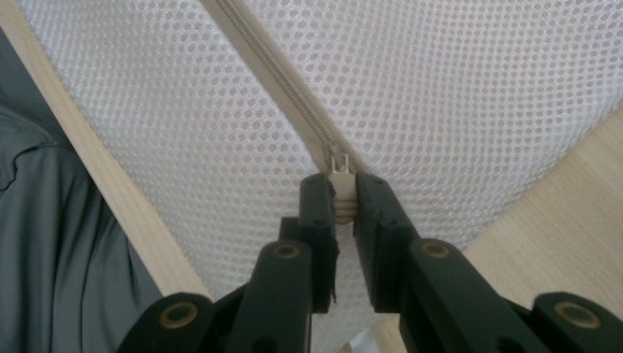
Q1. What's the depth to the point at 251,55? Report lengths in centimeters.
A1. 10.8 centimeters.

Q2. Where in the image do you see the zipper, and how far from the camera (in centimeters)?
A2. 268,65, 10.8 centimeters

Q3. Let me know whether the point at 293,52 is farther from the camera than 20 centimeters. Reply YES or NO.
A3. NO.

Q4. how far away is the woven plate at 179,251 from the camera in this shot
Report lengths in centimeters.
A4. Not in the image.

